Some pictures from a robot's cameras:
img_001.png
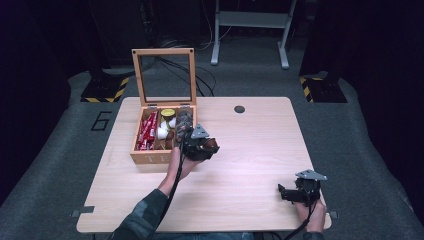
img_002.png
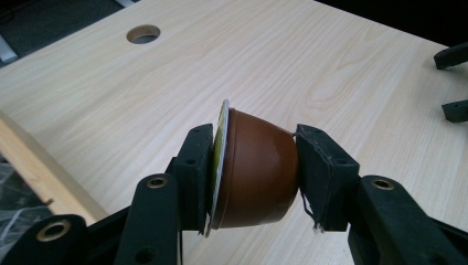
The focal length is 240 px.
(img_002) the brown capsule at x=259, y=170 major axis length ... 4.2 centimeters.
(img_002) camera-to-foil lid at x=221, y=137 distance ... 8.7 centimeters.
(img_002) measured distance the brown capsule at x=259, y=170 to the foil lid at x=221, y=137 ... 1.8 centimeters.
